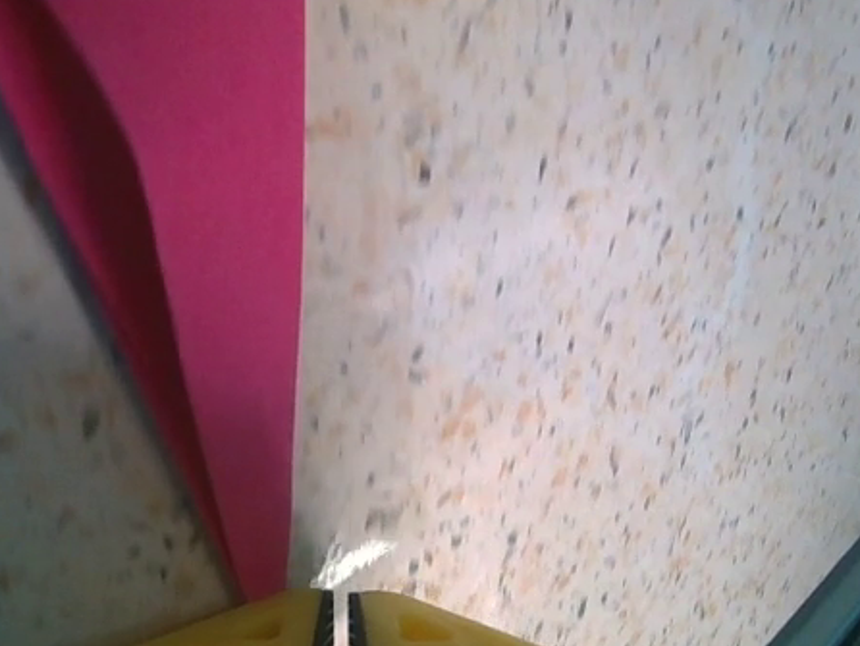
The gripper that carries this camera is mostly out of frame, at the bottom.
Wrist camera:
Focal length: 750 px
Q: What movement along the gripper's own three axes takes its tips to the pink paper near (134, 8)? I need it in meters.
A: 0.017 m left, 0.069 m up and 0.002 m back in the gripper frame.
